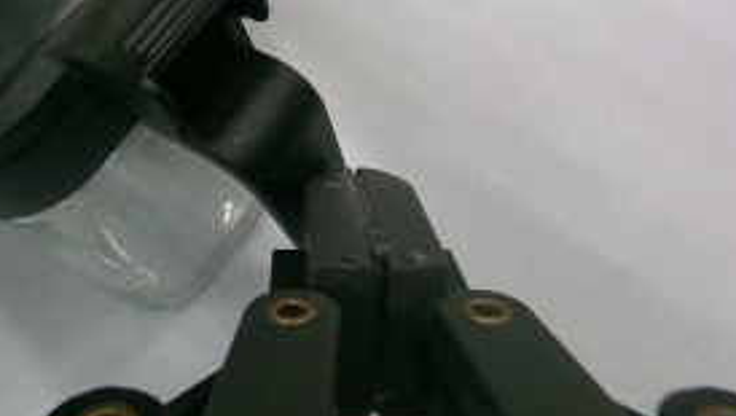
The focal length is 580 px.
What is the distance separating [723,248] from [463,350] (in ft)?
0.349

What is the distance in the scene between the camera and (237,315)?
14.7cm

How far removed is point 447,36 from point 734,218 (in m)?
0.088

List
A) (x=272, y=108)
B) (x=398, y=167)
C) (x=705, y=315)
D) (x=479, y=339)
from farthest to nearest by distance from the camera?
(x=398, y=167)
(x=705, y=315)
(x=272, y=108)
(x=479, y=339)

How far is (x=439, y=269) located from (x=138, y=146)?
12.1 centimetres

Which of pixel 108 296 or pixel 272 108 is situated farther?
pixel 108 296

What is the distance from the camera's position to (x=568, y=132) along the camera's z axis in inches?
6.32

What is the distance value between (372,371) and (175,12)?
5.7 centimetres

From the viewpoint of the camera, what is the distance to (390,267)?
7.8cm

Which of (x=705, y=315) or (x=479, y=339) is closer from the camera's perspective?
(x=479, y=339)

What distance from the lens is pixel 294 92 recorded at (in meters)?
0.093

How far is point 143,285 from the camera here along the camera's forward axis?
0.151 m

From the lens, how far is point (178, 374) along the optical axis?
0.141m

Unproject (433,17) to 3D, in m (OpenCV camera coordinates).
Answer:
(0.020, -0.059, 0.180)

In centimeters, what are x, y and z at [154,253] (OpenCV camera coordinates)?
(-5.9, 1.3, 15.5)

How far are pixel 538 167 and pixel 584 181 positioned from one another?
11mm

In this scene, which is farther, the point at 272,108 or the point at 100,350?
the point at 100,350

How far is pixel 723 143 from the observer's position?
0.155m

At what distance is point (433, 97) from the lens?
6.63 inches

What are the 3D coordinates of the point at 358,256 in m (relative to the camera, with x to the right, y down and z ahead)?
(-0.001, 0.006, 0.079)

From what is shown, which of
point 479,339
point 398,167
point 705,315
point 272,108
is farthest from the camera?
point 398,167

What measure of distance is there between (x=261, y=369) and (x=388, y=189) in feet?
0.150

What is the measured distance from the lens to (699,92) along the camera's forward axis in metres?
0.162
